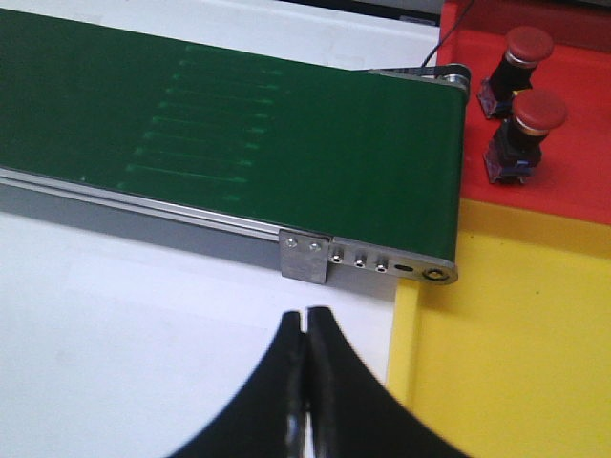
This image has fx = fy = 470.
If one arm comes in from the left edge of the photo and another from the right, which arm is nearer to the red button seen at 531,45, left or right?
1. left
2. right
2. right
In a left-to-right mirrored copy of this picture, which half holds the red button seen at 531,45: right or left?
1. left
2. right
1. left
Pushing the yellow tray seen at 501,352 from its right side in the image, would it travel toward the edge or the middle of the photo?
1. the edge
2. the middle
2. the middle
